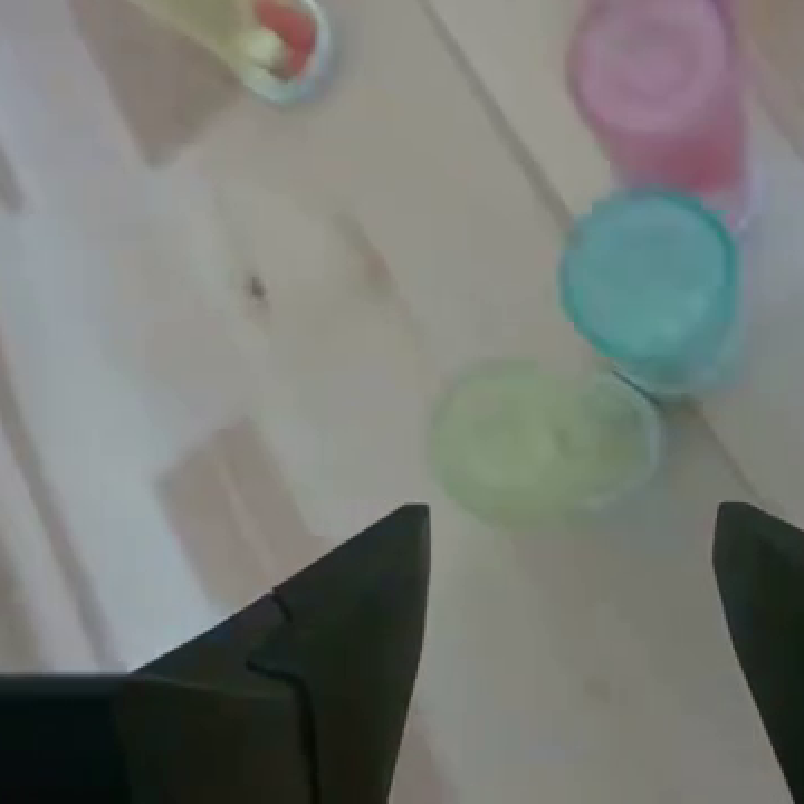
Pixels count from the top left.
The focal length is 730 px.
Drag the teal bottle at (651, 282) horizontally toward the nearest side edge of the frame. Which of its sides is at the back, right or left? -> Left
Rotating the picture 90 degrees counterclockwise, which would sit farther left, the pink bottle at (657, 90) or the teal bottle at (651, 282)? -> The pink bottle
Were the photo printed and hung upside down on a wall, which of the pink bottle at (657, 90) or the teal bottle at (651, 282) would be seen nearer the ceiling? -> The teal bottle
